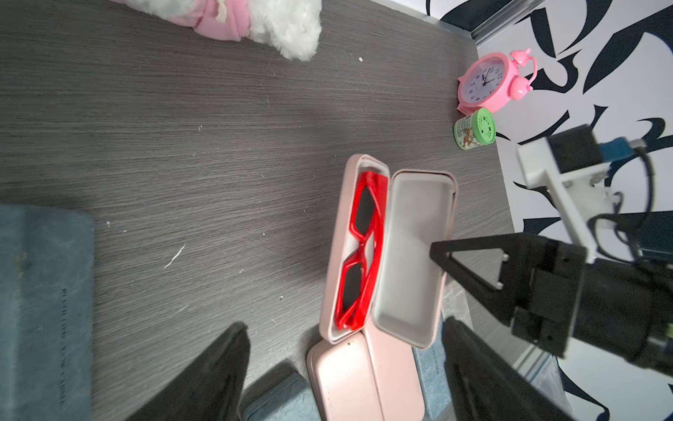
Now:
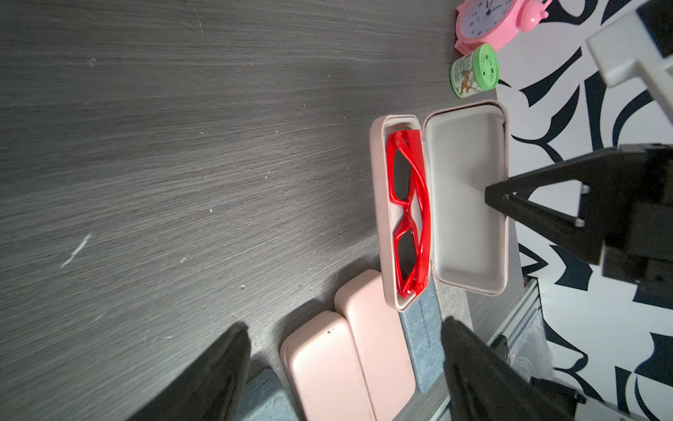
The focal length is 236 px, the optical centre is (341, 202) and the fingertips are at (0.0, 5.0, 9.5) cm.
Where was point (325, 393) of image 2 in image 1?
[344, 401]
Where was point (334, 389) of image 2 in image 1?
[351, 398]
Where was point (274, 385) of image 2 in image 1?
[303, 385]
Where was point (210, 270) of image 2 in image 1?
[259, 281]
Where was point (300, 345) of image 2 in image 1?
[324, 353]
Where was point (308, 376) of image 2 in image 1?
[330, 382]
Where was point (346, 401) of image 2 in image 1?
[361, 411]
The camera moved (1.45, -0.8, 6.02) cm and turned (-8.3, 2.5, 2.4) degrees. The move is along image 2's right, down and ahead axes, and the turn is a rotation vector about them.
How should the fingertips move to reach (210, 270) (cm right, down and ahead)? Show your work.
Same point in image 1: (259, 281)
Lens distortion: small
Corrected for the turn = (259, 281) rotated by (8.3, -2.5, -2.4) degrees = (253, 249)
Parallax in x = 253 - 210 = 43 px
Pixels from centre = 253 - 341 = -88 px
Depth = (focal length * move right - pixels from centre * move ahead) / parallax = (236 * 1.45 - (-88) * 6.02) / 43 = (342.2 - (-529.76)) / 43 = 871.96 / 43 = 20.3 cm
Right of the camera ~ -11.3 cm
Down from the camera ~ 5.5 cm
Offset = (right, down, depth) - fingertips = (-11.3, 5.5, 20.3) - (0.0, 5.0, 9.5) = (-11.3, 0.5, 10.8) cm
Between the fingers? no
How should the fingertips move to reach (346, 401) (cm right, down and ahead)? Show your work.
Same point in image 1: (361, 411)
Lens distortion: small
Corrected for the turn = (361, 411) rotated by (8.3, -2.5, -2.4) degrees = (356, 355)
Parallax in y = 355 - 401 = -46 px
Pixels from centre = 355 - 202 = 153 px
Depth = (focal length * move down - pixels from centre * move ahead) / parallax = (236 * (-0.8) - 153 * 6.02) / (-46) = (-188.8 - 921.06) / (-46) = -1109.86 / (-46) = 24.1 cm
Right of the camera ~ 0.5 cm
Down from the camera ~ 19.1 cm
Offset = (right, down, depth) - fingertips = (0.5, 19.1, 24.1) - (0.0, 5.0, 9.5) = (0.5, 14.1, 14.6) cm
Between the fingers? no
